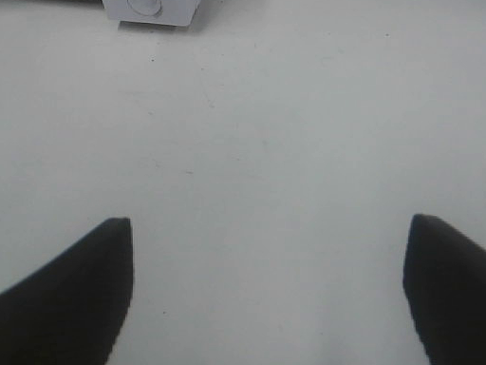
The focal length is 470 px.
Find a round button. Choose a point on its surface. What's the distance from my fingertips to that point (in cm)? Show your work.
Where the fingertips would meet: at (270, 249), depth ≈ 12.0 cm
Round button: at (143, 0), depth ≈ 50.1 cm
Ahead = object depth − fingertip depth = 50.1 − 12.0 = 38.1 cm
Right of the fingertips ≈ -13.3 cm
Down from the fingertips ≈ -16.4 cm
Total distance = √(ahead² + right² + down²) = √(38.1² + (-13.3)² + (-16.4)²) = 43.6 cm
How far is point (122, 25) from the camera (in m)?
0.547
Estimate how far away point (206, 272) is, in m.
0.365
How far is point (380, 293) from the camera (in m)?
0.358
